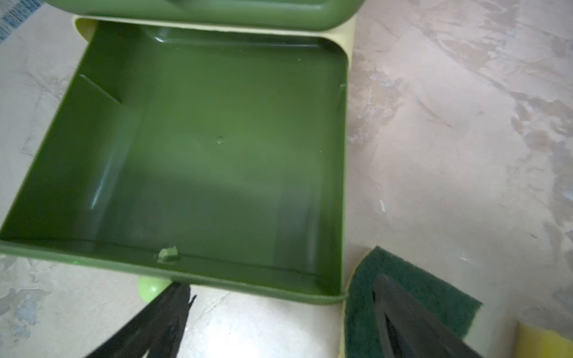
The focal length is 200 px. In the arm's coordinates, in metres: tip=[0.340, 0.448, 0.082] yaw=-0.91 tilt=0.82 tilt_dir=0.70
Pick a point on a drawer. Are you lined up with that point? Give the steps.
Drawer: pixel (217, 154)
Spot straight below the gripper: (287, 278)
Offset right in the image ≈ -0.056 m
Offset up in the image ≈ 0.086 m
Image right, in the arm's axes = (cos(yaw), sin(yaw)) = (cos(-0.91), sin(-0.91)) = (0.614, -0.790)
Image up, in the arm's axes = (-sin(yaw), cos(yaw)) = (0.790, 0.614)
Move = offset right × image right + offset up × image up = -0.056 × (0.614, -0.790) + 0.086 × (0.790, 0.614) = (0.034, 0.097) m
Target = tip + move = (0.340, 0.448) + (0.034, 0.097) = (0.374, 0.545) m
Length of the move = √(0.034² + 0.097²) = 0.103 m
Lined up (within 0.02 m)? 0.103 ≥ 0.02, so no
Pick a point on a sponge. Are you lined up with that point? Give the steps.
Sponge: pixel (431, 282)
Spot straight below the gripper: (287, 278)
Offset right in the image ≈ 0.090 m
Offset up in the image ≈ 0.001 m
Image right, in the arm's axes = (cos(yaw), sin(yaw)) = (cos(-0.91), sin(-0.91)) = (0.614, -0.790)
Image up, in the arm's axes = (-sin(yaw), cos(yaw)) = (0.790, 0.614)
Move = offset right × image right + offset up × image up = 0.090 × (0.614, -0.790) + 0.001 × (0.790, 0.614) = (0.056, -0.070) m
Target = tip + move = (0.340, 0.448) + (0.056, -0.070) = (0.396, 0.378) m
Length of the move = √(0.056² + (-0.070)²) = 0.090 m
Lined up (within 0.02 m)? 0.090 ≥ 0.02, so no
